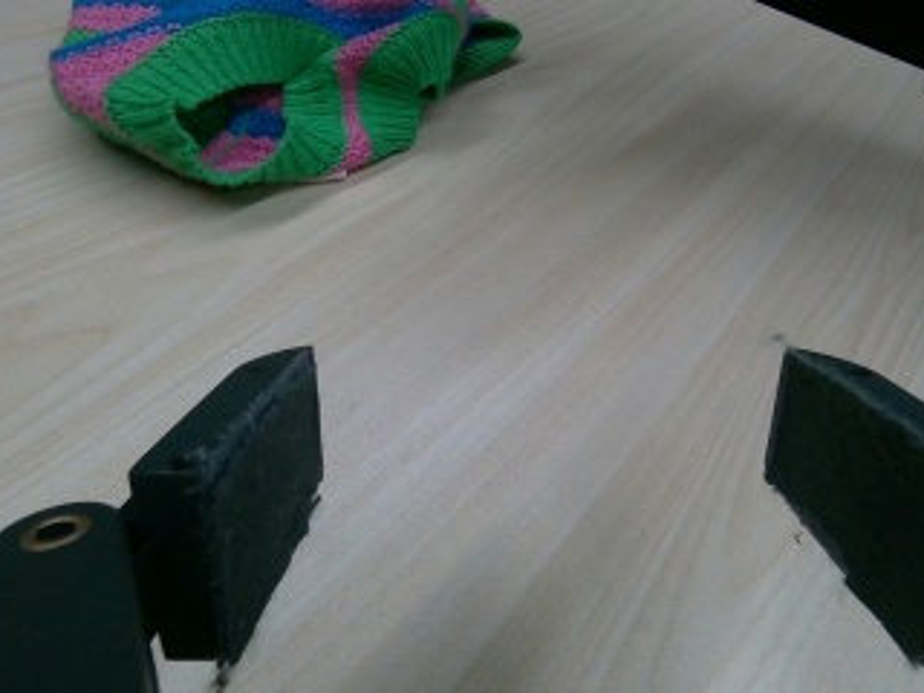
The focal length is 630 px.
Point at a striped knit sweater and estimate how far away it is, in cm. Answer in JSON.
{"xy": [255, 90], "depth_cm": 22.6}
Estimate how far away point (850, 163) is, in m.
0.297
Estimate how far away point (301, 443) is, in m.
0.086
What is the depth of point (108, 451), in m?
0.149
